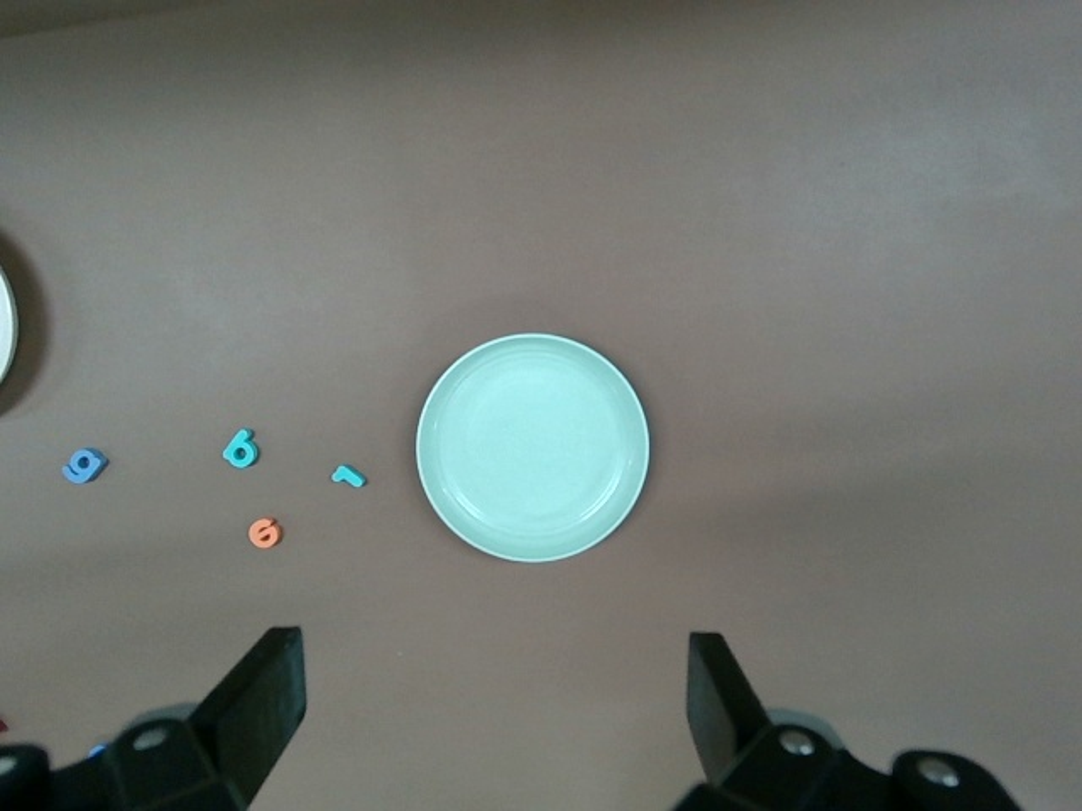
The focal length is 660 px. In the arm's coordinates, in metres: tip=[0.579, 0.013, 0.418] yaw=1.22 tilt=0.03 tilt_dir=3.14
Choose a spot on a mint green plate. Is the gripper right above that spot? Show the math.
Mint green plate: pixel (531, 431)
Where the gripper would land: (533, 433)
Gap right in the image ≈ -0.002 m
Gap up in the image ≈ 0.002 m
Image right, in the arm's axes = (cos(yaw), sin(yaw)) = (cos(1.22), sin(1.22)) = (0.344, 0.939)
Image up, in the arm's axes = (-sin(yaw), cos(yaw)) = (-0.939, 0.344)
Move = gap right × image right + gap up × image up = -0.002 × (0.344, 0.939) + 0.002 × (-0.939, 0.344) = (-0.003, -0.001) m
Target = tip + move = (0.579, 0.013) + (-0.003, -0.001) = (0.576, 0.012) m
Distance to move = √((-0.003)² + (-0.001)²) = 0.003 m
Lined up (within 0.02 m)? 0.003 < 0.02, so yes
